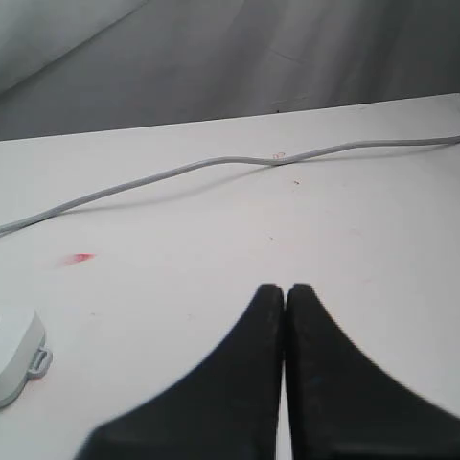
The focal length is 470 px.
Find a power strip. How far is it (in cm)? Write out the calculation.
Pixel: (9, 354)
Endpoints: (12, 309), (12, 400)
Span in pixels = 400 - 309 = 91 px
Real span ≈ 6.1 cm
Distance = focal length × real span / span in pixels = 470 × 6.1 / 91 = 31.5 cm
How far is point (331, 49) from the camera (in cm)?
93.9
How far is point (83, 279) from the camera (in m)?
0.403
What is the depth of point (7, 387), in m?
0.294
